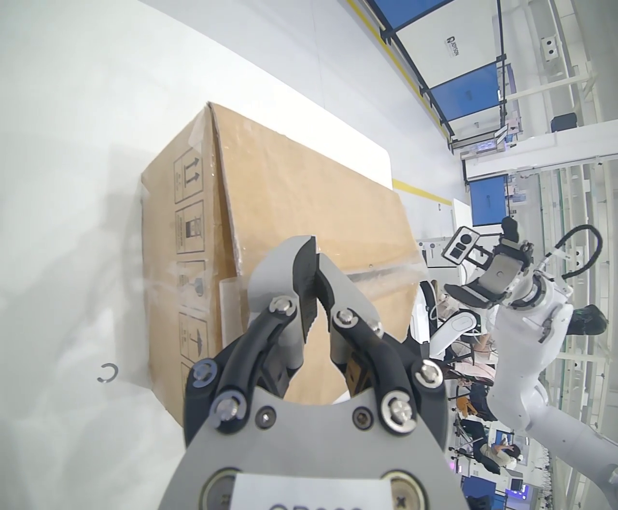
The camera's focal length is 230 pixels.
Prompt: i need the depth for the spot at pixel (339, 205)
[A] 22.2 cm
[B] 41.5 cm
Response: A

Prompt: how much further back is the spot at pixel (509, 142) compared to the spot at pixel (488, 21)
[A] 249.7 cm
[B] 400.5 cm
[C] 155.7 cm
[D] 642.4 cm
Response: A

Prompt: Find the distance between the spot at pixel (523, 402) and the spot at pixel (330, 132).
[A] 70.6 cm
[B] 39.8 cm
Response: A

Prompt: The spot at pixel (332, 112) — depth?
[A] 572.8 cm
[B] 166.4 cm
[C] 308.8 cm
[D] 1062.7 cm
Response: B

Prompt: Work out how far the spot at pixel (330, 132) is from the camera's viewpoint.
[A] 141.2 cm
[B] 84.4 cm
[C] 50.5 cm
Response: C

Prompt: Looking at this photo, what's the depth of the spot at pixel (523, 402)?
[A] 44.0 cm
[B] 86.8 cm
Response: A

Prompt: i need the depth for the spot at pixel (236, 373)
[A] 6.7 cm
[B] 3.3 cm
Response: A

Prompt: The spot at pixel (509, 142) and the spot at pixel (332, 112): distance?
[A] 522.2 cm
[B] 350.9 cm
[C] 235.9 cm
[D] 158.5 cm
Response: A

